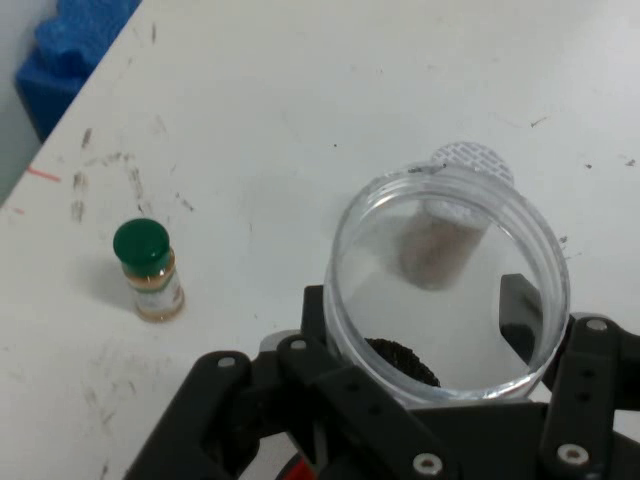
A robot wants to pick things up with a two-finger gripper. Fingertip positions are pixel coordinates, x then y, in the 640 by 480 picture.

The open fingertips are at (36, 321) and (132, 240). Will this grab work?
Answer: No

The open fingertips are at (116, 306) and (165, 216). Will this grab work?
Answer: Yes

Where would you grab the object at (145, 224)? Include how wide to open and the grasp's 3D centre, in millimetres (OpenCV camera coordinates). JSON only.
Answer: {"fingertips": [[105, 274], [188, 249]], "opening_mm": 59, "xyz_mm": [-124, 16, 433]}

